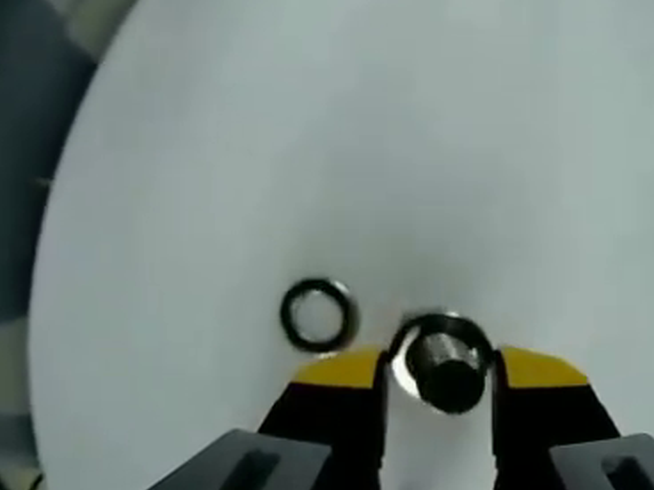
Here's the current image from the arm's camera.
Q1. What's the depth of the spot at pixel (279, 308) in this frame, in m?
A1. The camera is 0.167 metres from the spot at pixel (279, 308).

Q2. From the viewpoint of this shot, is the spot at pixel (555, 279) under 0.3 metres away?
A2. yes

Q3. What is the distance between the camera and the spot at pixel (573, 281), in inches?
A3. It's 5.6 inches away.

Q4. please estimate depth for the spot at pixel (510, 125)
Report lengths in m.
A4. I'd say 0.152 metres.

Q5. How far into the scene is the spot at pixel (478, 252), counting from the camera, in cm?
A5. Maybe 15.2 centimetres.

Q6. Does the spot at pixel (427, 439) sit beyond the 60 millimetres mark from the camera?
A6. yes

